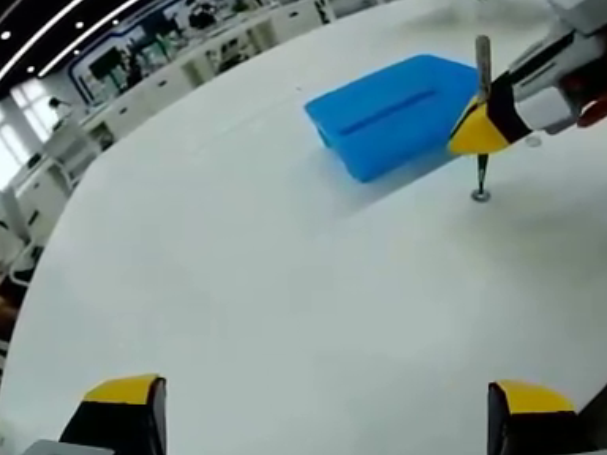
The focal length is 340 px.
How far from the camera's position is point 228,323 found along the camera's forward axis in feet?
0.820

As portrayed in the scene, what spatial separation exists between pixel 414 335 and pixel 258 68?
2.691ft

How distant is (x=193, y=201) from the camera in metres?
0.414

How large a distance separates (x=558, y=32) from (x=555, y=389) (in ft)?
0.689

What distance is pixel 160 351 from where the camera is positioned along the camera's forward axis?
0.256 meters

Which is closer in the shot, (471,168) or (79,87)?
(471,168)

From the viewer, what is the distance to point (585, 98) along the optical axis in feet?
0.400

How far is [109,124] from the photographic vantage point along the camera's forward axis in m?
2.330

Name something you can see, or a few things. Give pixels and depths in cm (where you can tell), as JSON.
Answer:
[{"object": "container", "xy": [399, 112]}, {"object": "upright tweezers", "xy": [484, 60], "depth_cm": 16.7}]

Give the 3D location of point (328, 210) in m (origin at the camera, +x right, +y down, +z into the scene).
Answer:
(0.022, -0.014, 0.293)

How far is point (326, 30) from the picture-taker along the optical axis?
87.2 cm

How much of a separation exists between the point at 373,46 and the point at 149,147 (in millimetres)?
548

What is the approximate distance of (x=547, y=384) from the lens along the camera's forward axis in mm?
125

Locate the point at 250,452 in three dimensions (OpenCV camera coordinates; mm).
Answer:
(-35, 136, 168)

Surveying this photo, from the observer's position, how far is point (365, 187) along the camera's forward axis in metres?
0.294

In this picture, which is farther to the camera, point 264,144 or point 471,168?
point 264,144

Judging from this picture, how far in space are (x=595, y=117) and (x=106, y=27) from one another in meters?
6.227

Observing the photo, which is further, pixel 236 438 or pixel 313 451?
pixel 236 438
